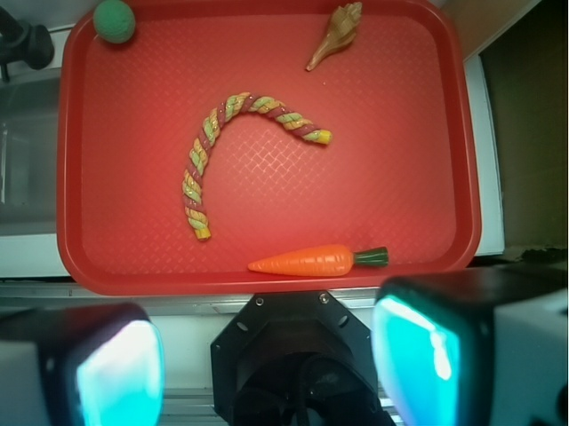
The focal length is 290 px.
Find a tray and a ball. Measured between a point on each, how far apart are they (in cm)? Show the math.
Tray: pixel (444, 133), depth: about 29.5 cm
Ball: pixel (114, 19), depth: about 27.5 cm
Gap in the image plane: about 35.5 cm
Depth gap = 29.5 - 27.5 = 2.0 cm
Straight-line distance = sqrt(gap in the image plane^2 + depth gap^2) = sqrt(35.5^2 + 2.0^2) = 35.6 cm
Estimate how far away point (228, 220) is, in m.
0.288
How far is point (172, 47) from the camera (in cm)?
30.0
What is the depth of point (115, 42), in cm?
28.9
